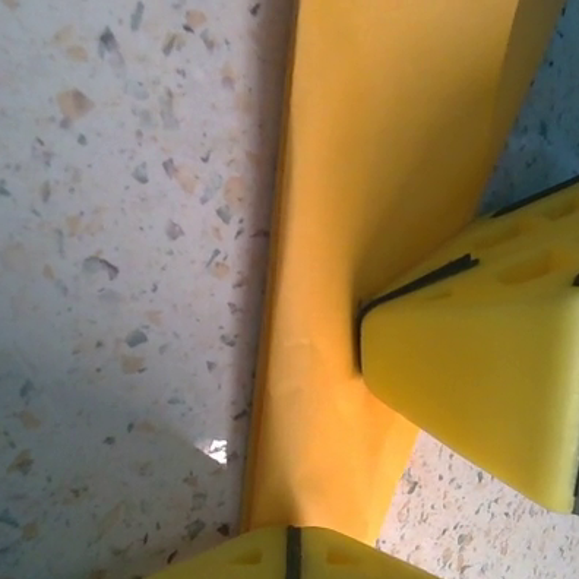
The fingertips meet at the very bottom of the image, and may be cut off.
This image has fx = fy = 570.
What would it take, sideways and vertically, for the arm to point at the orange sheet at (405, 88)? 1.8 centimetres to the right, 6.9 centimetres up.
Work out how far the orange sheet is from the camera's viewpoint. Around 9.7 centimetres.
